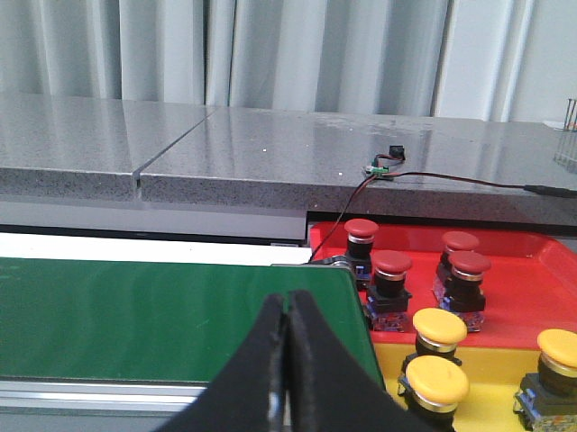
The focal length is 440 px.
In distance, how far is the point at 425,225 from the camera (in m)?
0.599

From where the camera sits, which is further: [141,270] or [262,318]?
[141,270]

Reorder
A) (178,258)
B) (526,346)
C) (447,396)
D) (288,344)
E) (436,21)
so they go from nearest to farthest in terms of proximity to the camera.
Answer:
(288,344)
(447,396)
(526,346)
(178,258)
(436,21)

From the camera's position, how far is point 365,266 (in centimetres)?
49.2

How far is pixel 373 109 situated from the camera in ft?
3.915

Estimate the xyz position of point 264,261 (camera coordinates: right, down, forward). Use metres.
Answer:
(-0.027, 0.072, 0.567)

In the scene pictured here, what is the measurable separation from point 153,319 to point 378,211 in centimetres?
33.8

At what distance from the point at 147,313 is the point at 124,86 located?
38.21 inches

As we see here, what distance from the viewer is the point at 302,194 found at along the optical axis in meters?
0.572

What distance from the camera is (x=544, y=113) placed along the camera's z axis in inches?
45.26

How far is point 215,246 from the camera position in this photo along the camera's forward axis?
1.976 feet

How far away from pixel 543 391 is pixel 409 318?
15.4 cm

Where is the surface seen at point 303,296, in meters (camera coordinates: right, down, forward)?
(0.004, 0.022, 0.109)

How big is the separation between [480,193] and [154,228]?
1.417 ft

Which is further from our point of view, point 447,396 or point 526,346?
point 526,346

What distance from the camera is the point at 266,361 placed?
3.15 inches

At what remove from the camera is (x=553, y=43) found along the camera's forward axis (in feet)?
3.594
